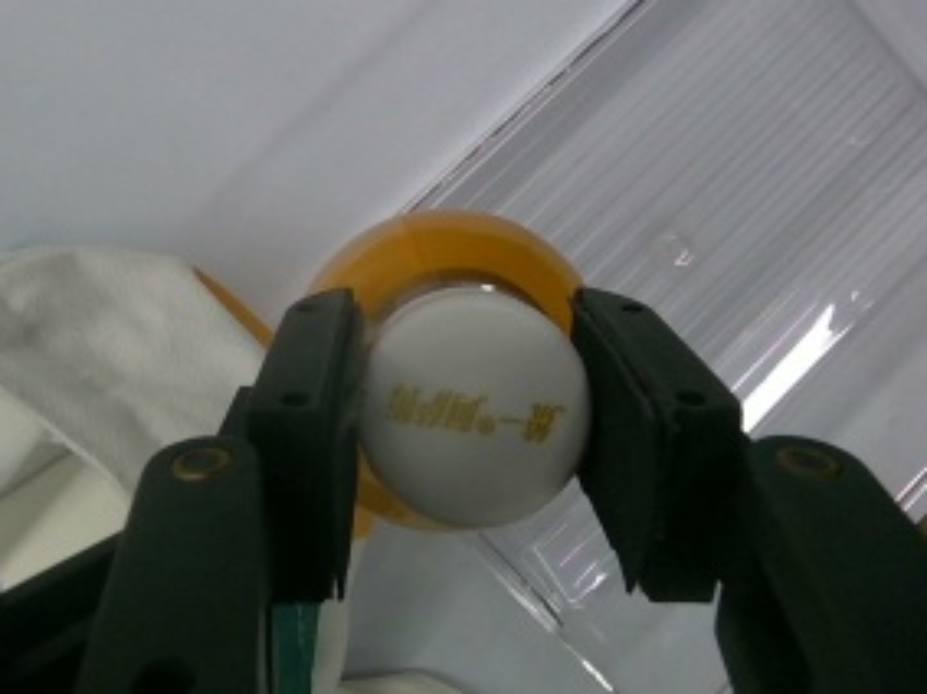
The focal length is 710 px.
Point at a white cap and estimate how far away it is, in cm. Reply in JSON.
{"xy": [476, 391], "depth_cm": 9.1}
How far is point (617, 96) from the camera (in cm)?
26.7
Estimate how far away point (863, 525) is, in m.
0.061
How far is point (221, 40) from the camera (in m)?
0.252
